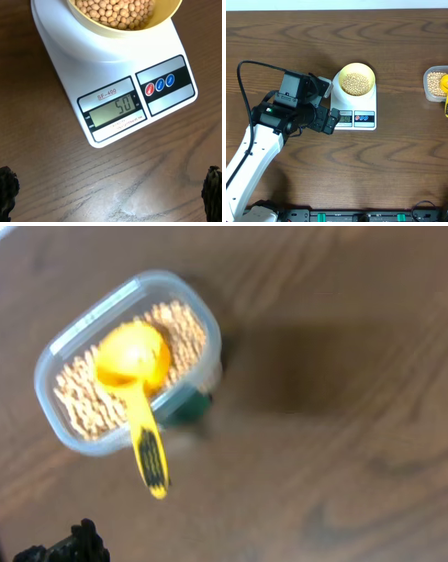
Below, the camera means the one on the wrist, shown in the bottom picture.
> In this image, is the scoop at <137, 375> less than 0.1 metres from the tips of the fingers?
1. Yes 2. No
2
